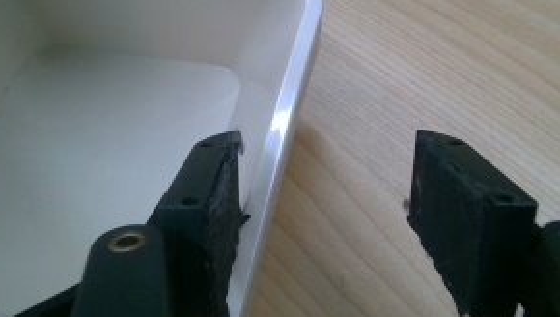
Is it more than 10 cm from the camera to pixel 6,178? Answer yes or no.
Yes.

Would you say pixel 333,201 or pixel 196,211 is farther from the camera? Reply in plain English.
I think pixel 333,201.

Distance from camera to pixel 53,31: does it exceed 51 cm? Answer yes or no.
No.

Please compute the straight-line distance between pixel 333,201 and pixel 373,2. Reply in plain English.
Around 11.2 cm, point to point.

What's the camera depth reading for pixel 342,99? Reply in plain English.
Its depth is about 18.9 cm.

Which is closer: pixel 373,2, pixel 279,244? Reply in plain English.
Pixel 279,244 is in front.

